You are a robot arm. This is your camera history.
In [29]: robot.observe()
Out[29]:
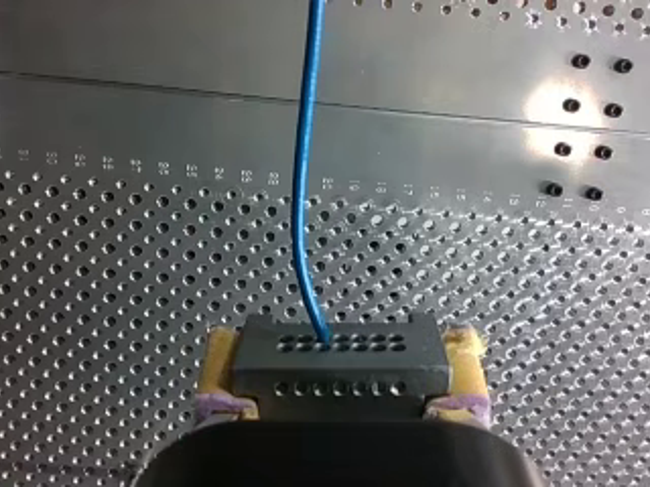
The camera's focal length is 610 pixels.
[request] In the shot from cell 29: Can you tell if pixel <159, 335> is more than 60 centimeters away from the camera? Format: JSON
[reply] {"value": false}
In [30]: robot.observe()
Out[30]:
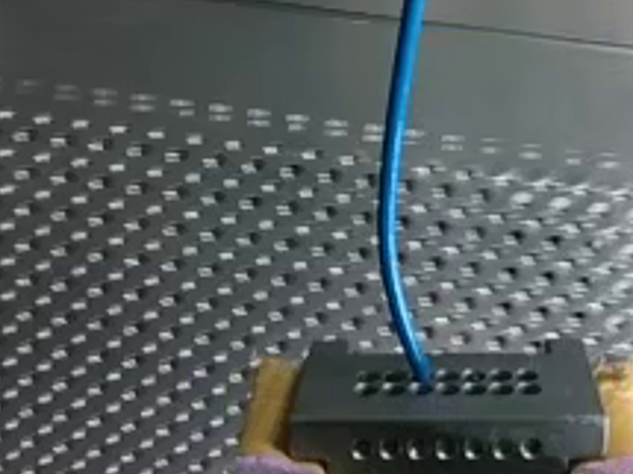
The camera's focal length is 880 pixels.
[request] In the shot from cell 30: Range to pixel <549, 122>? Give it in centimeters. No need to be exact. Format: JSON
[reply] {"value_cm": 44}
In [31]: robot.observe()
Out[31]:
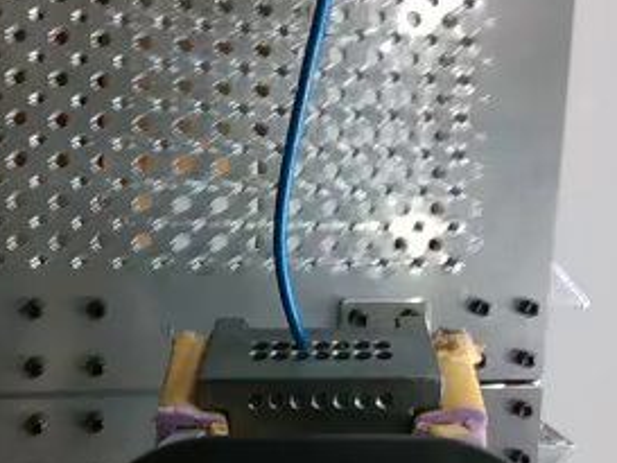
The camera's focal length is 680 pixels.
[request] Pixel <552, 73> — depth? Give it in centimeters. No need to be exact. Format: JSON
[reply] {"value_cm": 40}
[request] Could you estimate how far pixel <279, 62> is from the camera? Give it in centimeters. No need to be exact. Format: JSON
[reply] {"value_cm": 37}
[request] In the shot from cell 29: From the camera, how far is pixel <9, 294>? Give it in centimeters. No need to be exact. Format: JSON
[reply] {"value_cm": 49}
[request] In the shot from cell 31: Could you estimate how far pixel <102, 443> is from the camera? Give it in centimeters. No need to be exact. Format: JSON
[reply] {"value_cm": 37}
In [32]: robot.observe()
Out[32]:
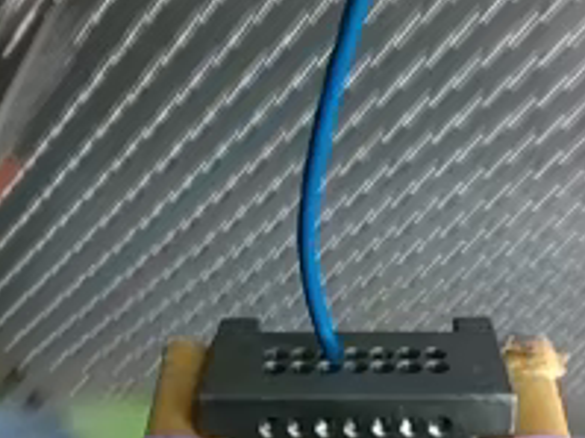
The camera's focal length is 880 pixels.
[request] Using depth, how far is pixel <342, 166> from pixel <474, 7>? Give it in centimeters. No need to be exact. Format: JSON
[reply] {"value_cm": 10}
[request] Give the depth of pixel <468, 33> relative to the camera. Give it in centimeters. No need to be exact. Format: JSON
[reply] {"value_cm": 31}
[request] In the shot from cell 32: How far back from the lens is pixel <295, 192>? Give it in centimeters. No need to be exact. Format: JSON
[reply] {"value_cm": 39}
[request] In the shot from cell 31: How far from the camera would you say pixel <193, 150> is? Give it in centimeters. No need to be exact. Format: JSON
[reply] {"value_cm": 37}
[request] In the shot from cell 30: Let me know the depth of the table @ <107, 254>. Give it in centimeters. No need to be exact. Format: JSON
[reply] {"value_cm": 51}
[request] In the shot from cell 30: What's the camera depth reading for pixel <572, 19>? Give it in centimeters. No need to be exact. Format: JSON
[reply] {"value_cm": 43}
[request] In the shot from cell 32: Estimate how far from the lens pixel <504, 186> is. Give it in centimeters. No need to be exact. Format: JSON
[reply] {"value_cm": 37}
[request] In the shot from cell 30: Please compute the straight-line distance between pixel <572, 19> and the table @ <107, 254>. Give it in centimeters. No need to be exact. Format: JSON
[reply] {"value_cm": 28}
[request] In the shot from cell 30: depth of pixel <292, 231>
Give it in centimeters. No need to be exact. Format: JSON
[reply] {"value_cm": 49}
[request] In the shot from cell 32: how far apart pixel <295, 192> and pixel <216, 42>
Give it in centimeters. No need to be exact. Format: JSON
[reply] {"value_cm": 8}
